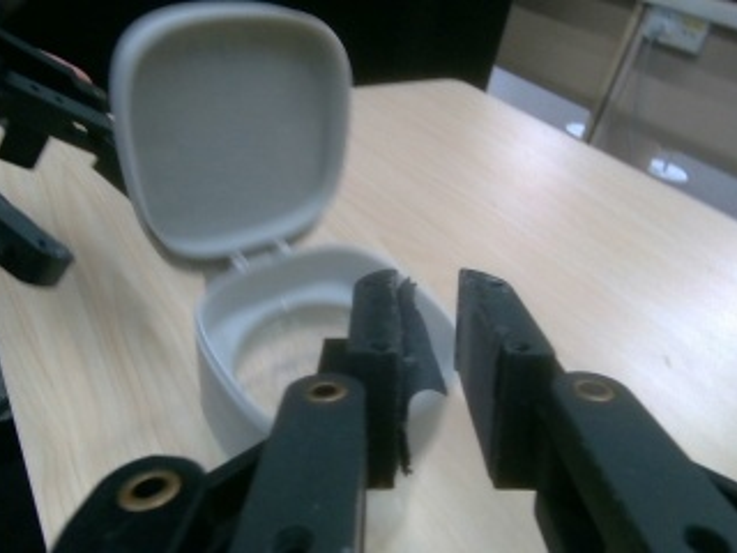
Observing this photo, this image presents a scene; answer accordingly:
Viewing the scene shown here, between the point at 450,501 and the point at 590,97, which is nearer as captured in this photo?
the point at 450,501

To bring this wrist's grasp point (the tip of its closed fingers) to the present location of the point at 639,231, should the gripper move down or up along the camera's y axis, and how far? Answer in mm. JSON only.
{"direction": "up", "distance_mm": 46}

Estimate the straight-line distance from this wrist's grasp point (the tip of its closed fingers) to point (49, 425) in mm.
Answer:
205

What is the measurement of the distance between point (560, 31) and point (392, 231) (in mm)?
1514

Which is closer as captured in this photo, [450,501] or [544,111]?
[450,501]

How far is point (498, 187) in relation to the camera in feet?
1.50

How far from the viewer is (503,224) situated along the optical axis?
0.41 meters

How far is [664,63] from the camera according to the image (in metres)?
1.30

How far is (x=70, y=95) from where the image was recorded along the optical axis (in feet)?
0.83

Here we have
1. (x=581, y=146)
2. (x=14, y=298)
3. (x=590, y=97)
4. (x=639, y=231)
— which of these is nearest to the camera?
(x=14, y=298)

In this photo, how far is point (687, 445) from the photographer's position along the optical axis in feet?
0.86

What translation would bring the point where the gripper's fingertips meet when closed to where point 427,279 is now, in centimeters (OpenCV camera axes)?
(2.8, -0.4, 22.9)

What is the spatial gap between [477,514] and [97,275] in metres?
0.25

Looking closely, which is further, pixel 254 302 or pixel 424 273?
pixel 424 273

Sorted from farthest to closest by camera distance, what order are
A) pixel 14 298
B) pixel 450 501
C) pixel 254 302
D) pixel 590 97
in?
pixel 590 97 → pixel 14 298 → pixel 450 501 → pixel 254 302

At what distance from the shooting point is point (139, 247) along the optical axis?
33.2cm

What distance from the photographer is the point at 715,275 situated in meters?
0.39

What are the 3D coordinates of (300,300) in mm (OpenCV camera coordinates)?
(-25, 9, 189)

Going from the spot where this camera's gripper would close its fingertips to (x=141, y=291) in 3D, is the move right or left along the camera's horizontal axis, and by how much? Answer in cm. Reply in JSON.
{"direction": "left", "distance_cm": 14.7}

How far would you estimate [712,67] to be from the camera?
1217 mm

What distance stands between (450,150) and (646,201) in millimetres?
196

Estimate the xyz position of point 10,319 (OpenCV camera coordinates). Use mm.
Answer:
(-193, 23, 274)

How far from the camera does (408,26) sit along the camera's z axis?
90.5 cm

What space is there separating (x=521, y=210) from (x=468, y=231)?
0.07m

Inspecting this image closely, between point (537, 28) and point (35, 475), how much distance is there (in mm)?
1800

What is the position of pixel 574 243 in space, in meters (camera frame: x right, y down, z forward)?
(0.168, -0.027, 0.402)

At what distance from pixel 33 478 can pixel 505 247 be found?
0.32m
